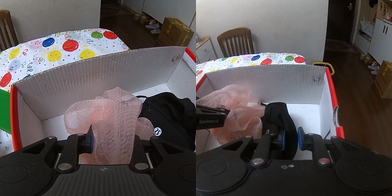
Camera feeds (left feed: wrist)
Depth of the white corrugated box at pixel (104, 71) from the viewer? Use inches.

Maybe 6.6 inches.

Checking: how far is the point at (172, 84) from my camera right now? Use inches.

9.5 inches or so.

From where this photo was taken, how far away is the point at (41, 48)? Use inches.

About 12.3 inches from the camera.

